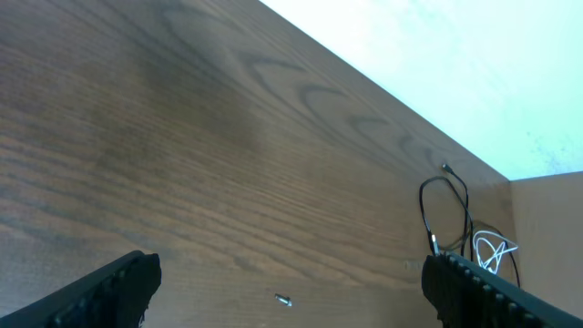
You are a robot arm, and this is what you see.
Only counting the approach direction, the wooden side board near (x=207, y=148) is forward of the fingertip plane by 22.3 cm.
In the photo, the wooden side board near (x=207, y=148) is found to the left of the gripper.
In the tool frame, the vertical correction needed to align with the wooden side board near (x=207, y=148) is 5.4 cm down.
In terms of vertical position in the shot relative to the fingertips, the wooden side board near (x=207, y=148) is further up.
